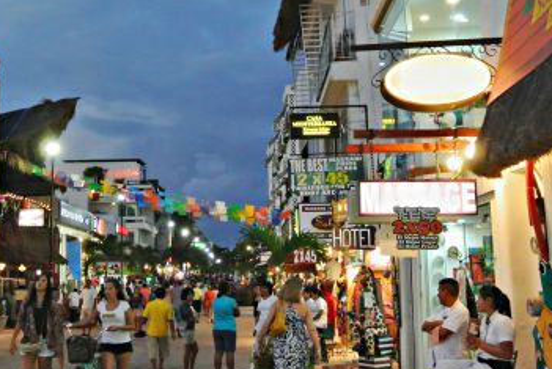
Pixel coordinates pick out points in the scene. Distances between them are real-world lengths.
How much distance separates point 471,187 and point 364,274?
6.37 m

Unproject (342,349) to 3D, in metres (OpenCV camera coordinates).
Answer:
(1.72, 4.37, 20.03)

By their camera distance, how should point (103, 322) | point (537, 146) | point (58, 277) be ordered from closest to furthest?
point (537, 146) < point (103, 322) < point (58, 277)

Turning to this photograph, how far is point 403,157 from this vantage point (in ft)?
49.9

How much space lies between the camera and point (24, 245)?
2992 centimetres

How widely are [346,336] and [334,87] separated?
863cm

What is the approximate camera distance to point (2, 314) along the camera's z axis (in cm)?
2636

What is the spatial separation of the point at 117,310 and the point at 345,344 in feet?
40.8

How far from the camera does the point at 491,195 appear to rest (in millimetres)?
9641

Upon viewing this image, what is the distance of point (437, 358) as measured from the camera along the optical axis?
26.9ft

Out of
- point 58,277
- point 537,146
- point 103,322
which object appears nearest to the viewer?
point 537,146

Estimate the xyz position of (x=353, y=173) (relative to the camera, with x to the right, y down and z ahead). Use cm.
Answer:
(209, -30, 2069)

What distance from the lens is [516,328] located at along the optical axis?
8385 millimetres

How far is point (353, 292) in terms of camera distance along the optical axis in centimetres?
1855

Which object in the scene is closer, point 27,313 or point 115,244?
point 27,313

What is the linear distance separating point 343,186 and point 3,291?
16.8m

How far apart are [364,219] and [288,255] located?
1538 centimetres

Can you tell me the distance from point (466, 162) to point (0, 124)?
94.7ft

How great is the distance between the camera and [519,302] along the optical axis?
839cm

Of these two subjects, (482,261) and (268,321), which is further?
(482,261)

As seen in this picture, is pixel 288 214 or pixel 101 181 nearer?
pixel 288 214

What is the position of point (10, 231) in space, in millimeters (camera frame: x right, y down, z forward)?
(-10547, 1882, 28783)

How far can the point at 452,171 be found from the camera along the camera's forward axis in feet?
35.9
